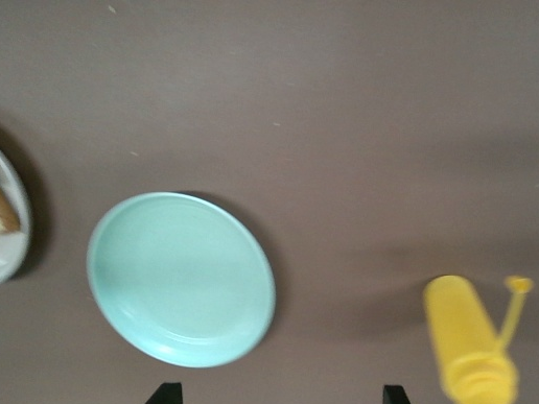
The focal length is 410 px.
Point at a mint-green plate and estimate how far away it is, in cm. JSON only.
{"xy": [181, 277], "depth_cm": 43.7}
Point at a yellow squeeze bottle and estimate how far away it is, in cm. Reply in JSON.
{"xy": [475, 367], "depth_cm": 27.2}
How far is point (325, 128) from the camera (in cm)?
36.8
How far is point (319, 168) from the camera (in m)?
0.382
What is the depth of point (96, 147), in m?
0.404
